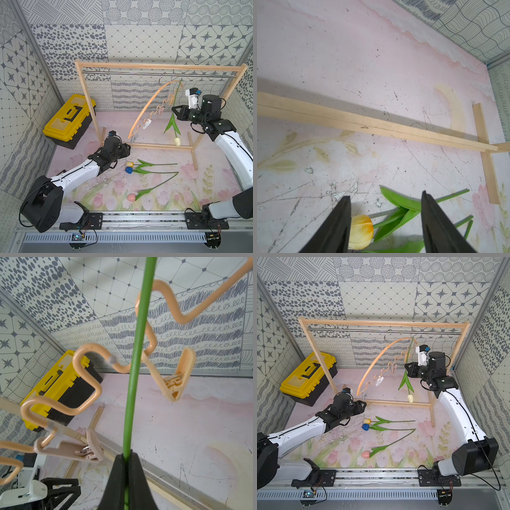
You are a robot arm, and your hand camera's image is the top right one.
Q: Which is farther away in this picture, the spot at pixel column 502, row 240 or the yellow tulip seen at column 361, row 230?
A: The spot at pixel column 502, row 240.
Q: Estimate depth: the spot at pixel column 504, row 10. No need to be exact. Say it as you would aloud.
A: Four hundred thirty-two millimetres.
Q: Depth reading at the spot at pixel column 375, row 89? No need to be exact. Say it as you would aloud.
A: Two hundred sixty-nine millimetres.
